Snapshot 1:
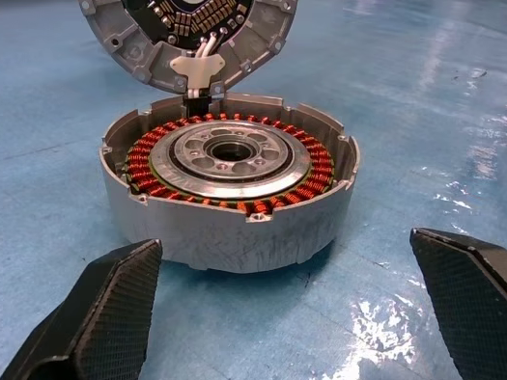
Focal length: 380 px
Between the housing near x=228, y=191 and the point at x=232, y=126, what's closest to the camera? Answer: The housing near x=228, y=191 is closer to the camera.
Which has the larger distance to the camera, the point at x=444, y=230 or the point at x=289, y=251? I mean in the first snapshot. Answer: The more distant is the point at x=444, y=230.
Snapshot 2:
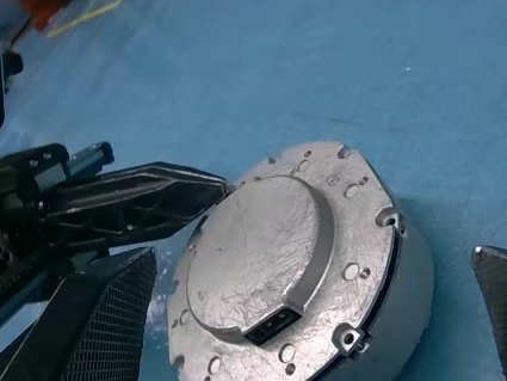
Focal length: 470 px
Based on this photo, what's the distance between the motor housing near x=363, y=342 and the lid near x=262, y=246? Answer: Close to 44 mm.
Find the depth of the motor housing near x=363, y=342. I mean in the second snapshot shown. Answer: 128 mm, roughly.
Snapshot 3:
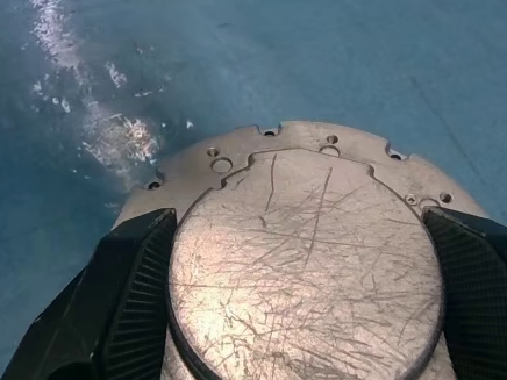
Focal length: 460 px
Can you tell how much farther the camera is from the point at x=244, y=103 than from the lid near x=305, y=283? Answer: About 107 mm.
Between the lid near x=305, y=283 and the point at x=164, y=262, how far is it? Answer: Estimated: 27 mm.
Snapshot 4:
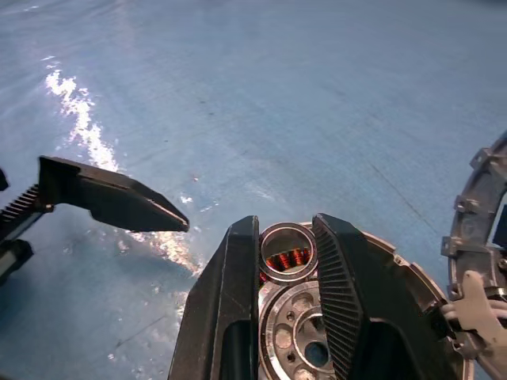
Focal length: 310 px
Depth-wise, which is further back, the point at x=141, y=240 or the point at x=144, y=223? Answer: I think the point at x=141, y=240.
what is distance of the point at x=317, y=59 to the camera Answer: Roughly 328 mm.
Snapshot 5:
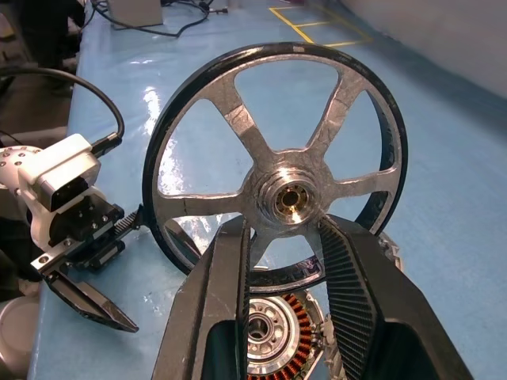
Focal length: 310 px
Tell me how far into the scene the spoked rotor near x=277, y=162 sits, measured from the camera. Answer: Maybe 97 mm.
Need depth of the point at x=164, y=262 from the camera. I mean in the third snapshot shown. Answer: 90 mm, roughly.
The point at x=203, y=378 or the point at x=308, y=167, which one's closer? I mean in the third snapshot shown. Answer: That would be the point at x=203, y=378.
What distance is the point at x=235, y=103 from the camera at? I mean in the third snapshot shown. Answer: 195 mm from the camera.
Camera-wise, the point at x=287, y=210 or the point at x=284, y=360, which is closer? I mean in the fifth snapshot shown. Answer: Closer: the point at x=287, y=210
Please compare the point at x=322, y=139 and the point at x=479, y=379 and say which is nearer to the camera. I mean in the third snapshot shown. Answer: The point at x=479, y=379 is closest.
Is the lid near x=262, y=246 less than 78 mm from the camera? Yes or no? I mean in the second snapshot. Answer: No.
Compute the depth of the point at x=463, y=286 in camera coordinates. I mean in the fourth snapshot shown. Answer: Approximately 110 mm.
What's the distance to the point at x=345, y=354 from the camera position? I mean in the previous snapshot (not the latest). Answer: Approximately 69 mm.
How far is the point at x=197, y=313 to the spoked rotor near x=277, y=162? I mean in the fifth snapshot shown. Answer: Looks like 52 mm.
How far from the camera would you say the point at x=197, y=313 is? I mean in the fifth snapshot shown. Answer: 61 mm from the camera.
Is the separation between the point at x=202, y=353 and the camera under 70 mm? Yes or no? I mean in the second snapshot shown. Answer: No.
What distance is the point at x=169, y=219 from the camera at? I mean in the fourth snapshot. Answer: It's roughly 150 mm from the lens.
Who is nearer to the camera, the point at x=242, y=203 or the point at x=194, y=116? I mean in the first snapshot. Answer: Pretty sure it's the point at x=242, y=203.
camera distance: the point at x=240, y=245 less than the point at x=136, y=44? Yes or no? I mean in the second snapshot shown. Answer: Yes.
